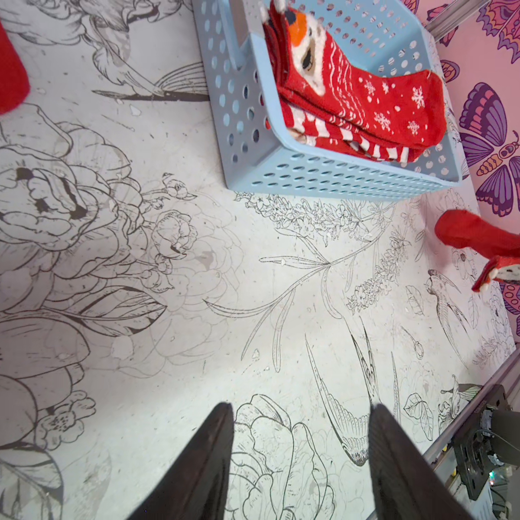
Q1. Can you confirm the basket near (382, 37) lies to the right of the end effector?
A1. yes

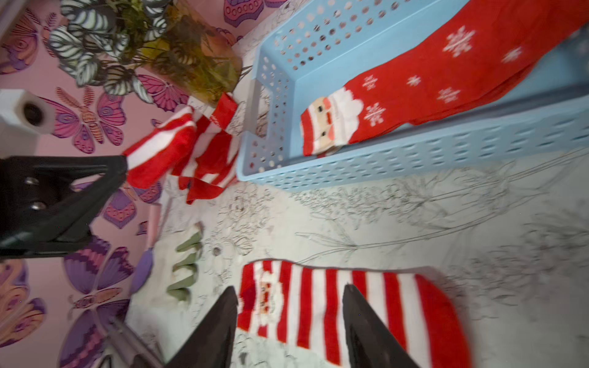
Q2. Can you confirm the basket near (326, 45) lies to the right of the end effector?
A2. yes

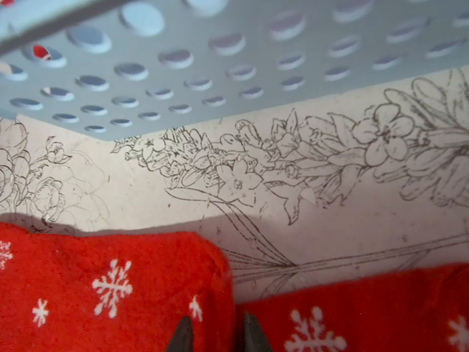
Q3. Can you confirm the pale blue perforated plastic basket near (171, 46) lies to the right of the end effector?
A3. no

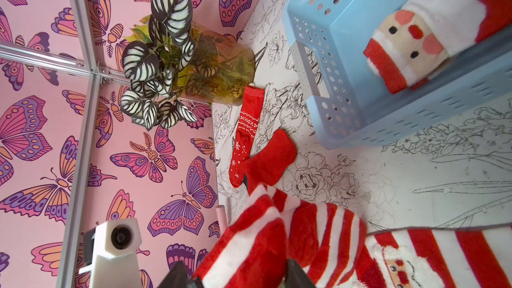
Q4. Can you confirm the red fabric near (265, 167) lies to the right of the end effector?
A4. yes

